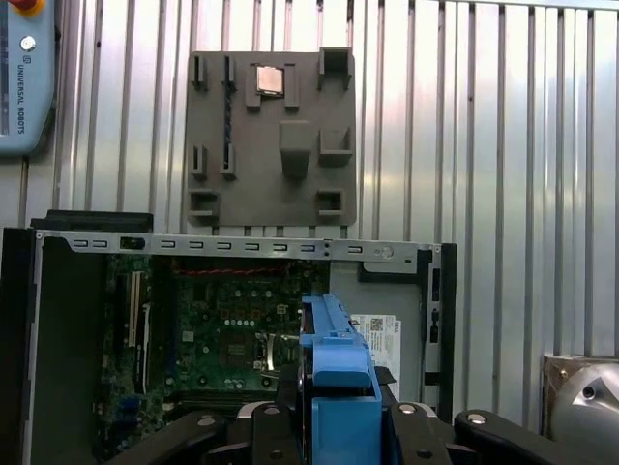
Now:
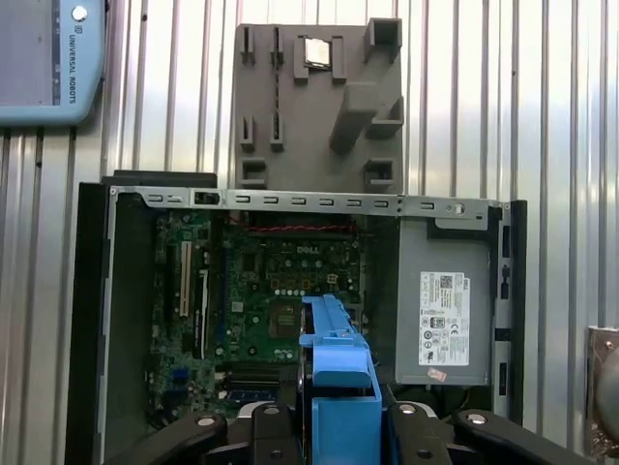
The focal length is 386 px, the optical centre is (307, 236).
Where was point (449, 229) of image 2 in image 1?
[377, 272]
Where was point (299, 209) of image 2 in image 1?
[224, 254]
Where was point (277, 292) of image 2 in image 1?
[226, 322]
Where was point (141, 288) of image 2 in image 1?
[85, 321]
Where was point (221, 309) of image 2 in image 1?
[170, 340]
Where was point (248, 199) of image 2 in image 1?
[173, 244]
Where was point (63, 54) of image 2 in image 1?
[11, 84]
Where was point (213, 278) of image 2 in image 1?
[156, 312]
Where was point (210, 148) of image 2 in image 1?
[163, 175]
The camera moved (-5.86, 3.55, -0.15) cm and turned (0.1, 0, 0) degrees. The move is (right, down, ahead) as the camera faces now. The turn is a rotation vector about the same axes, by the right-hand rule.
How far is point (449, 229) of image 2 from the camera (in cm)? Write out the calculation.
Same point in image 1: (377, 272)
Lens distortion: small
With the camera's turn undone = (377, 272) rotated by (-0.1, 0, 0) degrees = (377, 273)
Parallax in x = 377 - 449 = -72 px
Pixels from centre = 377 - 307 = 70 px
Depth = (focal length × move right - pixels from centre × move ahead) / parallax = (386 × (-5.86) - 70 × (-0.15)) / (-72) = (-2261.96 - (-10.5)) / (-72) = -2251.46 / (-72) = 31.3 cm
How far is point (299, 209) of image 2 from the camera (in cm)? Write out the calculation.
Same point in image 1: (224, 254)
Lens distortion: small
With the camera's turn undone = (224, 254) rotated by (-0.1, 0, 0) degrees = (224, 255)
Parallax in x = 224 - 299 = -75 px
Pixels from centre = 224 - 307 = -83 px
Depth = (focal length × move right - pixels from centre × move ahead) / parallax = (386 × (-5.86) - (-83) × (-0.15)) / (-75) = (-2261.96 - 12.45) / (-75) = -2274.41 / (-75) = 30.3 cm
